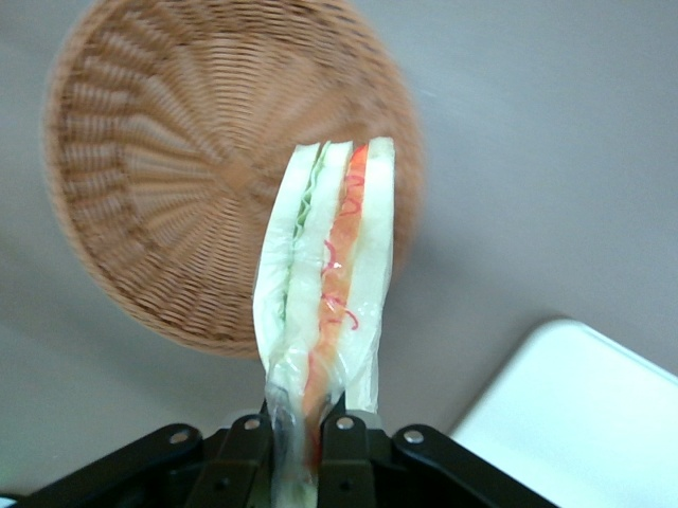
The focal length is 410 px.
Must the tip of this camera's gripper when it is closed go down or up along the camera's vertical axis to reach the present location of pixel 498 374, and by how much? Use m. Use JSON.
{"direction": "down", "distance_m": 0.054}

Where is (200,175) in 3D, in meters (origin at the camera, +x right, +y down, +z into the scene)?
(-0.121, -0.072, 0.352)

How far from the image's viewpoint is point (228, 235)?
36.2 cm

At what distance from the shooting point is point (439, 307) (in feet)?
1.215

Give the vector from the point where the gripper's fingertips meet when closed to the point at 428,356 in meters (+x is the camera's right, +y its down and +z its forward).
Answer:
(0.093, 0.038, 0.221)

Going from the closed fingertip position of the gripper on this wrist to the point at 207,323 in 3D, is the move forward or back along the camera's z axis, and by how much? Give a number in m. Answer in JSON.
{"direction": "forward", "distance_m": 0.193}

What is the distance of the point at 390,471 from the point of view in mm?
106

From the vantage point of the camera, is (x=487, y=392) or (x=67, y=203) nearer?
(x=67, y=203)

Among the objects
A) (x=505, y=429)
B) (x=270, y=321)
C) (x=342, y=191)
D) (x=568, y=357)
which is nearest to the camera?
(x=270, y=321)

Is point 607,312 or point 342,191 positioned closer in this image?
point 342,191

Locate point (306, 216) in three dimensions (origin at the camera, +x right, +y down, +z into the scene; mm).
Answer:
(-14, -17, 166)

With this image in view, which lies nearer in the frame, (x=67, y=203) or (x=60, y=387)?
(x=67, y=203)

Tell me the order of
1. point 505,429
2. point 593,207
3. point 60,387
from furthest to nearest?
point 60,387
point 505,429
point 593,207

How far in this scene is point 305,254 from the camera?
0.155 meters

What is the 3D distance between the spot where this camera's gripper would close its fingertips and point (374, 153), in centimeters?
10.4

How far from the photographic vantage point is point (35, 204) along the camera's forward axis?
39.5cm

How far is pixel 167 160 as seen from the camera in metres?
0.353

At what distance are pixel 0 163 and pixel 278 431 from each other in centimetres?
42.8

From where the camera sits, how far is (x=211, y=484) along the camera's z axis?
8.6 cm

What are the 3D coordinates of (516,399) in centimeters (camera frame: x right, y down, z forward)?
(16.3, 13.1, 38.3)

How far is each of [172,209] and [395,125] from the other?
210mm

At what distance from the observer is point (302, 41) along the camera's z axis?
0.305m

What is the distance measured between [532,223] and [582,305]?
86mm

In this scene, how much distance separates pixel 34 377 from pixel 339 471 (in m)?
0.503

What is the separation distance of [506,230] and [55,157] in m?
0.369

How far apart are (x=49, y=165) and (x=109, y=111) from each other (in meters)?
0.063

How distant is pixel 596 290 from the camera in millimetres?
348
